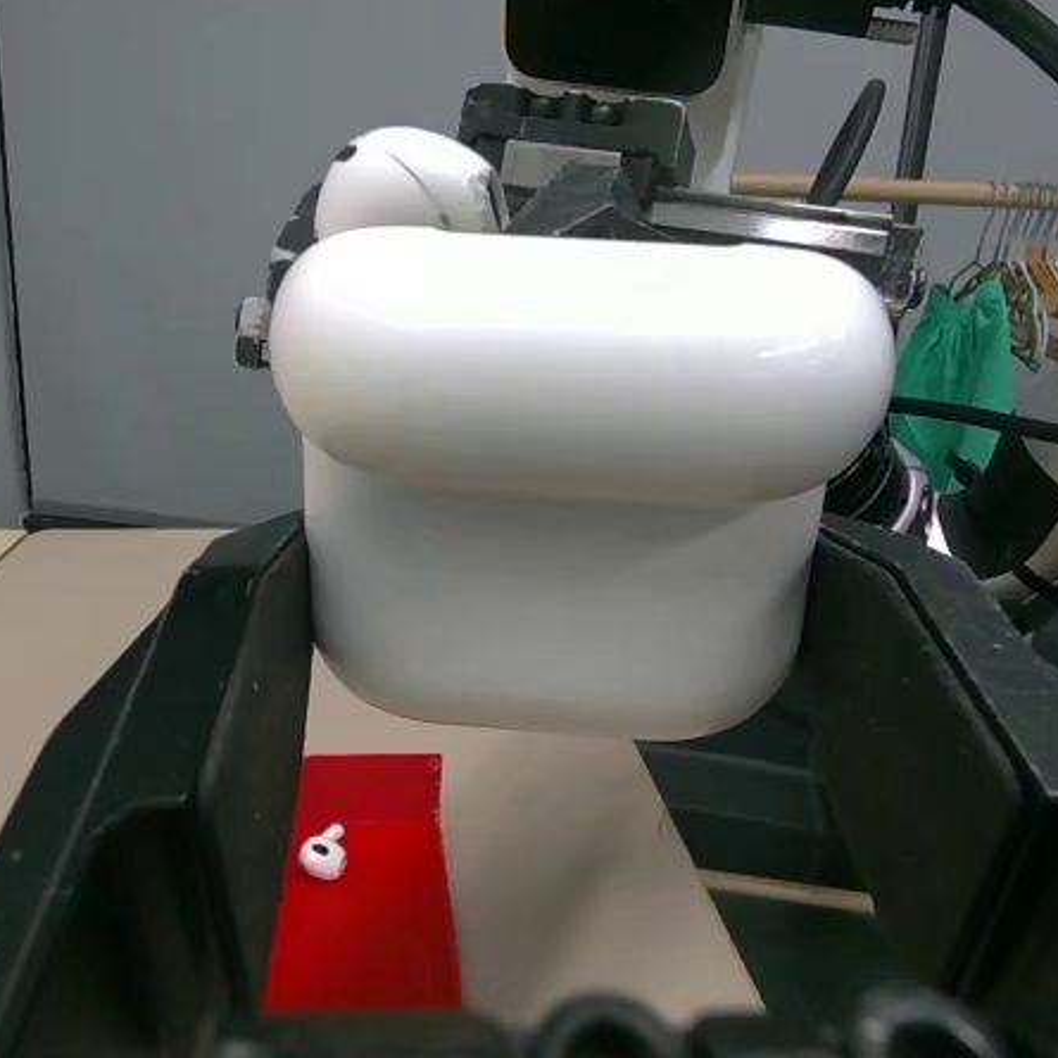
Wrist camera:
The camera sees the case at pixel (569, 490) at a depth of 7.8 centimeters.
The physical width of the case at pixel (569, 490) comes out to 4.9 centimeters.
